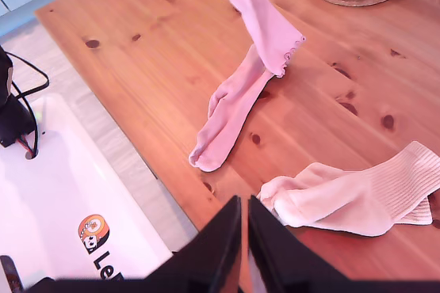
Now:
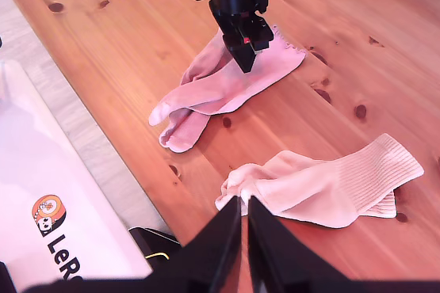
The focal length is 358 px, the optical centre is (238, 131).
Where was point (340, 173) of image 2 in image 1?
[372, 182]
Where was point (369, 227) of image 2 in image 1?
[405, 235]
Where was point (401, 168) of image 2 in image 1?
[433, 174]
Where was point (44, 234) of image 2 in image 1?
[89, 252]
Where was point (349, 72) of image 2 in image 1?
[373, 84]
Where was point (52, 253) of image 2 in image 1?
[98, 268]
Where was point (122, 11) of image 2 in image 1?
[153, 43]
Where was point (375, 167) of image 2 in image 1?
[407, 174]
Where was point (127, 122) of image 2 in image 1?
[162, 144]
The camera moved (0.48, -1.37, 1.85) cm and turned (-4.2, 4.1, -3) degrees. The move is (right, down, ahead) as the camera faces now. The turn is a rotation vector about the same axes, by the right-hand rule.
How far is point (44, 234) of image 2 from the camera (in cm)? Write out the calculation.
Same point in image 1: (89, 252)
Lens distortion: small
Without the rotation = (89, 252) rotated by (4.2, -4.1, 3) degrees = (56, 218)
Parallax in y = 218 - 234 = -16 px
Pixels from centre = 218 - 131 = 87 px
Depth = (focal length * move down - pixels from centre * move ahead) / parallax = (358 * (-1.37) - 87 * 1.85) / (-16) = (-490.46 - 160.95) / (-16) = -651.41 / (-16) = 40.7 cm
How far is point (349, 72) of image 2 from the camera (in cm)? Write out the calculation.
Same point in image 1: (373, 84)
Lens distortion: small
Without the rotation = (373, 84) rotated by (4.2, -4.1, 3) degrees = (349, 65)
Parallax in y = 65 - 72 = -7 px, too small to triangulate
Estimated depth ~ 52.9 cm
